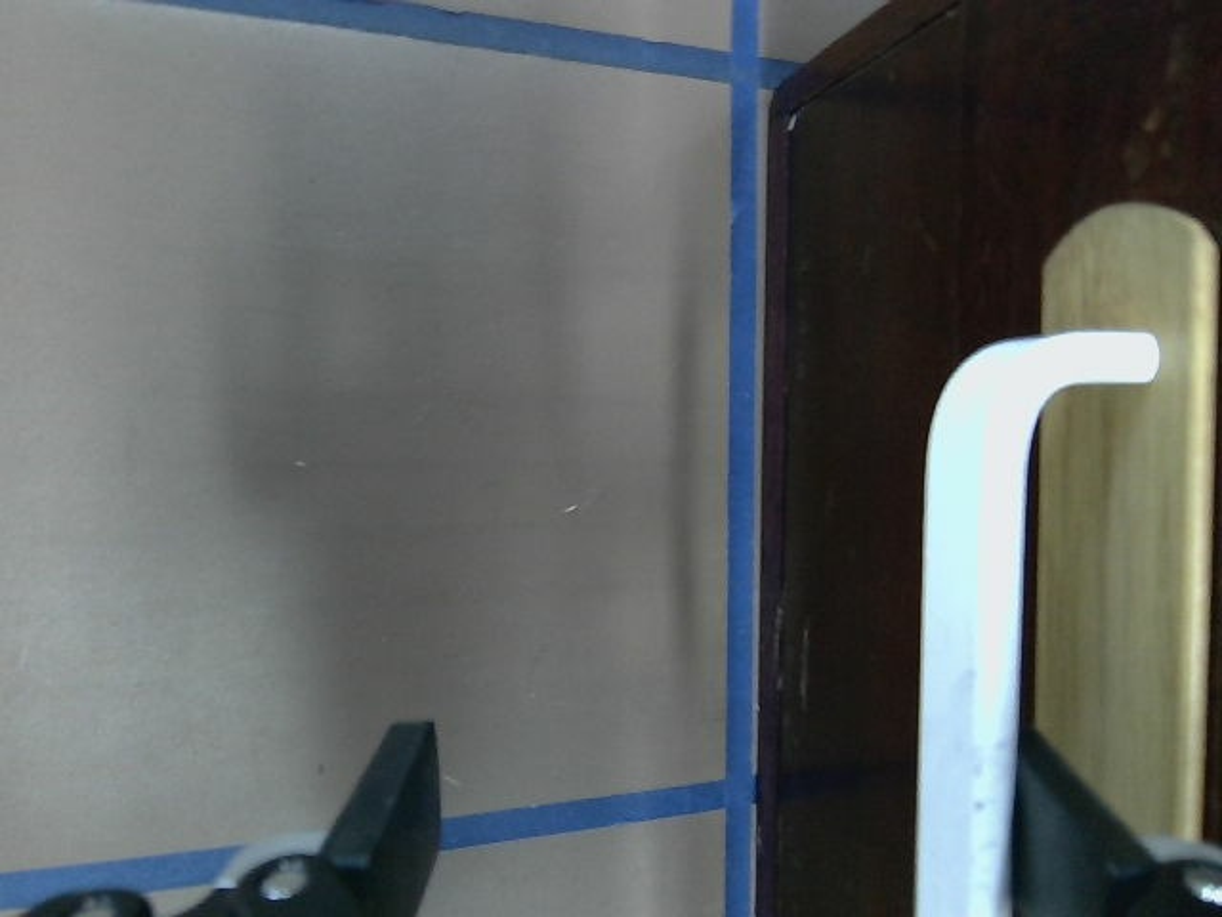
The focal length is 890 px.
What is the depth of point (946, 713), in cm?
13.7
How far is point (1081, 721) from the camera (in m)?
0.157
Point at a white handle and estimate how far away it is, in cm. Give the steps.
Position in the image: (995, 396)
Opposite edges: (916, 868), (1061, 335)
Size in pixels = √((1061 − 916)² + (868 − 335)²) = 552 px
Actual size ≈ 8.9 cm
Depth = focal length × actual size ÷ size in pixels = 890 × 8.9 ÷ 552 = 14.3 cm
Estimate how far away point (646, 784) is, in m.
0.286
